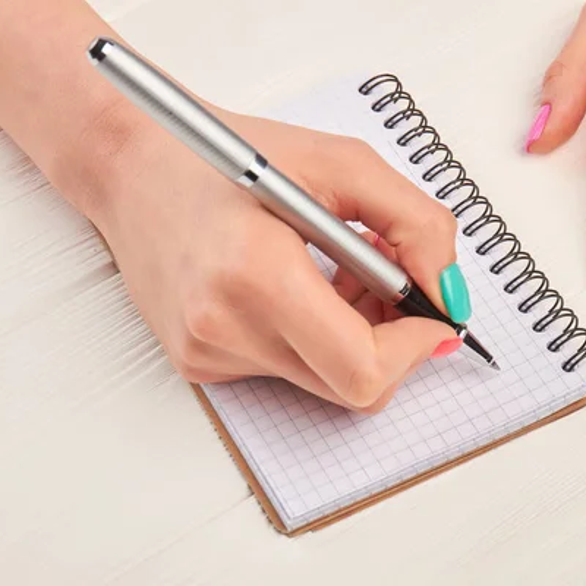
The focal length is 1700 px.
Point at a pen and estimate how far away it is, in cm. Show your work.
Pixel: (265, 183)
Endpoints: (93, 43), (497, 368)
Size in pixels = √((497 − 93)² + (368 − 43)²) = 518 px
Physical size ≈ 13.5 cm
Distance from the camera = focal length × physical size / size in pixels = 1700 × 13.5 / 518 = 44.3 cm
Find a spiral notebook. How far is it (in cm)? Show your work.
Pixel: (443, 391)
Endpoints: (337, 519), (473, 185)
Size in pixels = √((473 − 337)² + (519 − 185)²) = 361 px
Physical size ≈ 10.8 cm
Distance from the camera = focal length × physical size / size in pixels = 1700 × 10.8 / 361 = 50.9 cm
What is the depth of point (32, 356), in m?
0.522
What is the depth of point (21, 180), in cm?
56.5
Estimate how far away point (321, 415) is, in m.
0.505
